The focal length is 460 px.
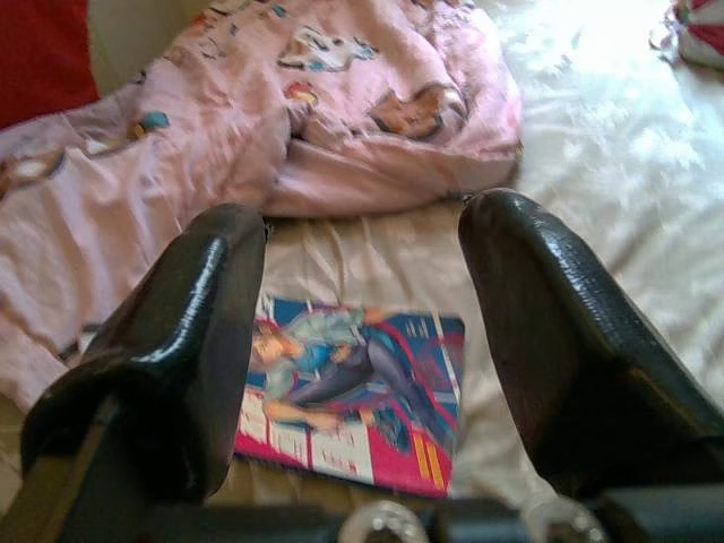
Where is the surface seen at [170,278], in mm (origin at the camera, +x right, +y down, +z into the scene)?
(-26, 1, 64)

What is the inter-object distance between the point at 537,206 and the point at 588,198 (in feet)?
1.650

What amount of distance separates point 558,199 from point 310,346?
336 millimetres

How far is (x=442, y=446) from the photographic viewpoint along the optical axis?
323mm

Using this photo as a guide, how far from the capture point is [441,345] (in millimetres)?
379

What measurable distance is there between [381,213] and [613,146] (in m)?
0.330

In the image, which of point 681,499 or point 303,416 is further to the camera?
point 303,416

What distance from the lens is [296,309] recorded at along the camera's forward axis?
1.389ft

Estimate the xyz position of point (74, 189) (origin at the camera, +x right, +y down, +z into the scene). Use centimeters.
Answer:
(-28.3, -8.1, 45.5)

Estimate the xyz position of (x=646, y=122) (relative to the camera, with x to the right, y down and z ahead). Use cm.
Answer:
(40.3, -20.4, 61.8)

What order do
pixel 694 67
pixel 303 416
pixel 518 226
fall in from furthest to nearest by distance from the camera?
pixel 694 67 > pixel 303 416 > pixel 518 226

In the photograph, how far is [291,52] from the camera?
847 millimetres

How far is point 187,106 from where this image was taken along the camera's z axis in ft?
2.348

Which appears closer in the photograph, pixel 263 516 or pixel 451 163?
pixel 263 516

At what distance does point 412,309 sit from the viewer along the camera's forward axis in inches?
16.74

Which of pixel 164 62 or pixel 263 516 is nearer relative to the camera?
pixel 263 516

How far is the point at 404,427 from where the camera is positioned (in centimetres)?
33.4

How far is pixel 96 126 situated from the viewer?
711 mm

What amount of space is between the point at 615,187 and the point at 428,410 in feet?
1.223

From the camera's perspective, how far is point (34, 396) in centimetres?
35.8

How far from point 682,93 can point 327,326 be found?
0.656 m

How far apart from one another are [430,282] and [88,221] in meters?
0.342

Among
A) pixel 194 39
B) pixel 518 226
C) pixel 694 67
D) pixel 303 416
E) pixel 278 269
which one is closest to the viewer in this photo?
pixel 518 226
